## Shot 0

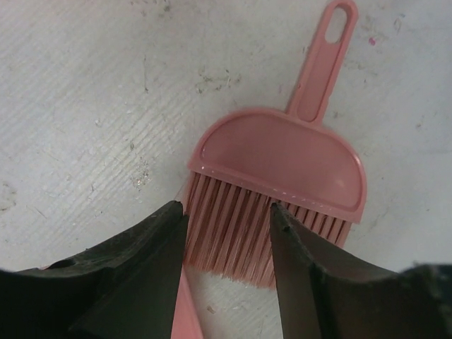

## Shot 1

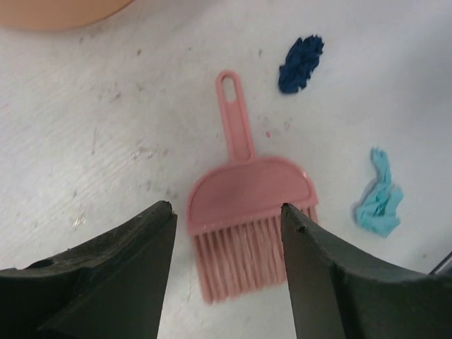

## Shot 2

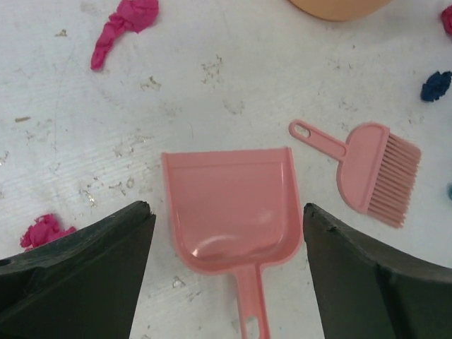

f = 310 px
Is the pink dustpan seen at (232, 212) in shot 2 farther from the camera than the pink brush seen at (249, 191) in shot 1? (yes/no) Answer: yes
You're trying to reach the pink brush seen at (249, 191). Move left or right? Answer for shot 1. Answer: right
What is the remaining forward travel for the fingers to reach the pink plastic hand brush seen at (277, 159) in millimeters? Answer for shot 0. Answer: 53 mm
